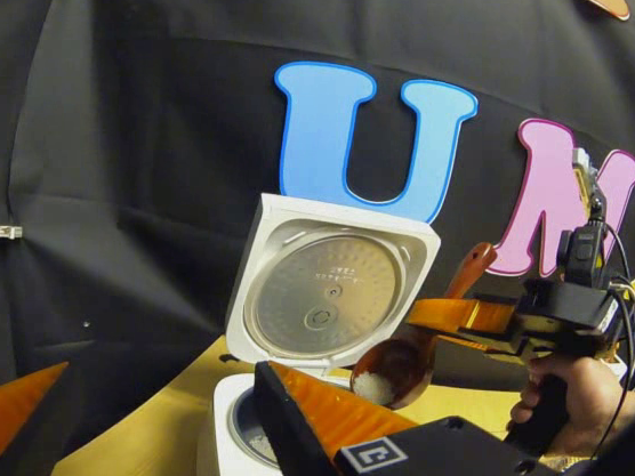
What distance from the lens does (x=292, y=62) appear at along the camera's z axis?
0.556 m

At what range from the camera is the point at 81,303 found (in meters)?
0.659

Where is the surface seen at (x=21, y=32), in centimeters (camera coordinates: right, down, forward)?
(-50.9, -44.7, 40.7)

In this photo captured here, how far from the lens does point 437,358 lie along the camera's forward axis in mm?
767

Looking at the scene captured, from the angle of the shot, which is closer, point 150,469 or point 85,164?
point 150,469

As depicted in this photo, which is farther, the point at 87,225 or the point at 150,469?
the point at 87,225

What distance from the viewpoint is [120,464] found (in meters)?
0.337

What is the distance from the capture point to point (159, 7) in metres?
0.531

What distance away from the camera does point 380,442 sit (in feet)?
0.289

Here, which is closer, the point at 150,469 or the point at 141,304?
the point at 150,469

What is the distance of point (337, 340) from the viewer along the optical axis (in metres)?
0.506

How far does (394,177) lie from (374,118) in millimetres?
114

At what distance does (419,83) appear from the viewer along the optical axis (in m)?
0.549

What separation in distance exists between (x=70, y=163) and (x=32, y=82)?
0.688ft

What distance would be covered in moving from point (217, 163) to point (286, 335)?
371 mm

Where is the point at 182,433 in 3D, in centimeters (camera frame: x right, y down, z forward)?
(-16.4, 33.4, 44.7)

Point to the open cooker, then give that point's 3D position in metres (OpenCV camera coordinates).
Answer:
(320, 298), at (0.007, 0.085, 0.457)

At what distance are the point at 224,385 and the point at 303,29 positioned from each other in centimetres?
63.0
